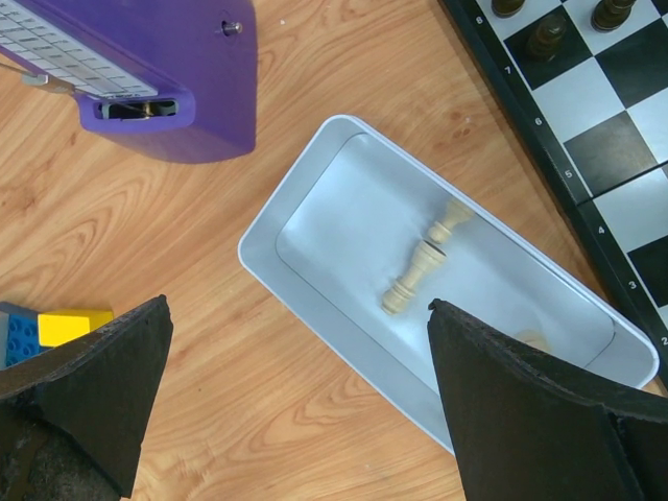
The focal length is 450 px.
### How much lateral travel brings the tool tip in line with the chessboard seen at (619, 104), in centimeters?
15.9cm to the right to line up with the chessboard seen at (619, 104).

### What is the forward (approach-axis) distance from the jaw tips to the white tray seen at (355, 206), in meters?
0.123m along the approach axis.

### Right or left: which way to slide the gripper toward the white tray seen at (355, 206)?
The answer is right.

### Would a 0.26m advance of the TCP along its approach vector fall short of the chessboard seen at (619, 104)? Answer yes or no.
no

